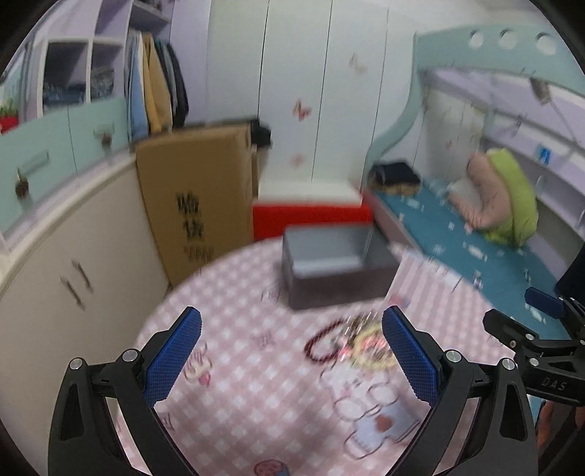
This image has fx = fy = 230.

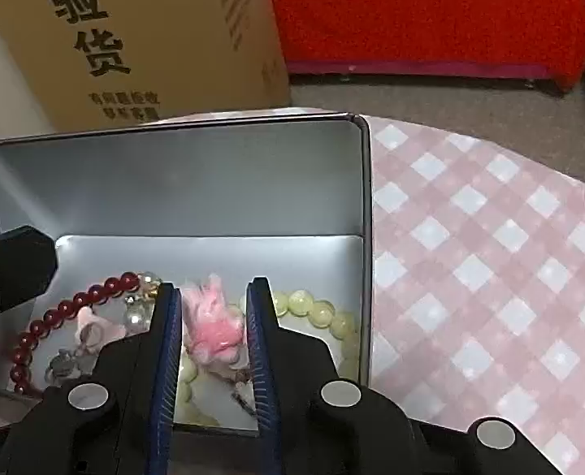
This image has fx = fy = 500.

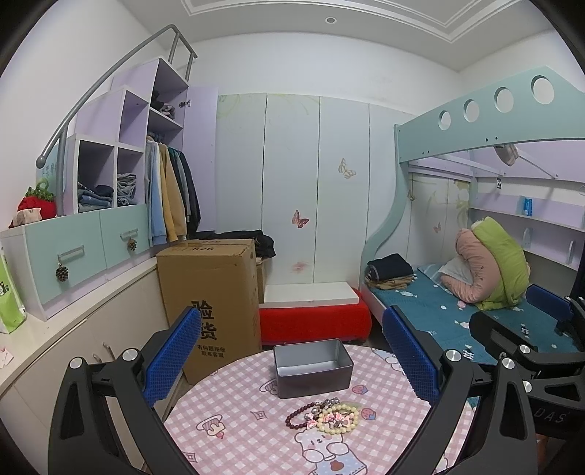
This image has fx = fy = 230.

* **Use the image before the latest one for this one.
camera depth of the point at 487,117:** 46.6 in
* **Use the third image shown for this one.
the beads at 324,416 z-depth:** 12.4 in
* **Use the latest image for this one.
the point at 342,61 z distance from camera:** 56.2 in
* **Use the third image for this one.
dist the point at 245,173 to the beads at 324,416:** 62.2 in
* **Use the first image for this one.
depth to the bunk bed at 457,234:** 41.7 in
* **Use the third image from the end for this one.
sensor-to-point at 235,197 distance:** 33.9 in
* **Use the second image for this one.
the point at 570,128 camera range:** 44.3 in
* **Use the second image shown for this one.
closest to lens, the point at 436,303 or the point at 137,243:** the point at 436,303
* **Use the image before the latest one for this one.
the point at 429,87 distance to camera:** 49.7 in
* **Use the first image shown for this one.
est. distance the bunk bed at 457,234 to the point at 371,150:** 33.4 in
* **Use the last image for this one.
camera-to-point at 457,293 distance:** 50.5 in
